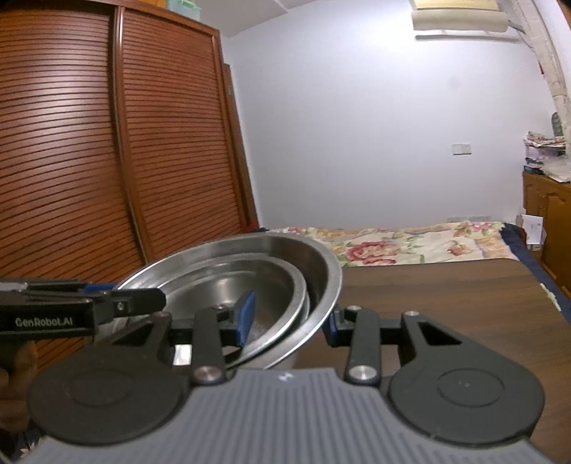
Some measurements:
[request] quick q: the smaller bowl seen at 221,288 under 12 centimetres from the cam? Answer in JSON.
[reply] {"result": false}
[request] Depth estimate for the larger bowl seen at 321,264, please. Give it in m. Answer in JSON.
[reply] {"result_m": 0.155}
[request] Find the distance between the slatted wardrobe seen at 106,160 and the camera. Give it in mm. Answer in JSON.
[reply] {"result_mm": 782}
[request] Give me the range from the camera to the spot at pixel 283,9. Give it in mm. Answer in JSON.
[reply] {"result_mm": 1762}
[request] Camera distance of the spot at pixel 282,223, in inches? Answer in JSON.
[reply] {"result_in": 99.4}
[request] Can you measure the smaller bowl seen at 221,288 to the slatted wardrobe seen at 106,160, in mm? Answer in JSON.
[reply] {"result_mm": 910}
